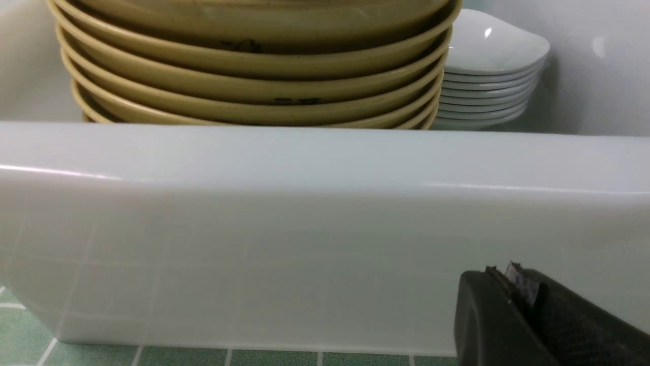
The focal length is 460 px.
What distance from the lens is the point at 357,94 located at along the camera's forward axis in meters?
0.20

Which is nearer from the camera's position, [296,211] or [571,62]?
[296,211]

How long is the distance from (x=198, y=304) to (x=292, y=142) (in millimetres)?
103

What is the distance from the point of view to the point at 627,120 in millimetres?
296

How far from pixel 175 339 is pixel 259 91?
14.2 centimetres

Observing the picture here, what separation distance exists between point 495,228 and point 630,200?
0.04 m

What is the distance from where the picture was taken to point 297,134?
0.14m

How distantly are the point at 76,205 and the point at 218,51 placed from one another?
0.08m

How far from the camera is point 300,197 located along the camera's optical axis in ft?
0.41

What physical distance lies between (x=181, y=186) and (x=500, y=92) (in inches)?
11.56

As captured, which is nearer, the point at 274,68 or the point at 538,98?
the point at 274,68

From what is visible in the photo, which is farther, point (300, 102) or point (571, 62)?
point (571, 62)

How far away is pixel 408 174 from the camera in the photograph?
0.13 metres

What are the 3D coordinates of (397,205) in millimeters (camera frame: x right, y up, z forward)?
(19, -4, 126)

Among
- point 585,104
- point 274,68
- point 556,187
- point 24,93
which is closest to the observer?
point 556,187

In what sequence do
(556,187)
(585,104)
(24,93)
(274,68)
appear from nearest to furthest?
(556,187) → (274,68) → (24,93) → (585,104)

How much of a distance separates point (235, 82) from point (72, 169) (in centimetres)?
7.4

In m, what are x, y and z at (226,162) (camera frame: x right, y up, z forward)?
(-0.028, 0.007, 0.129)

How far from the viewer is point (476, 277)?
11.2 centimetres

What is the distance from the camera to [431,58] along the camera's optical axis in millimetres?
219

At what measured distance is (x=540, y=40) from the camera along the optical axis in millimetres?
390

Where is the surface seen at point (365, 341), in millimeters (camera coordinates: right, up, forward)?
(19, -75, 227)

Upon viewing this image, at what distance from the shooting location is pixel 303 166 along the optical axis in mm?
128
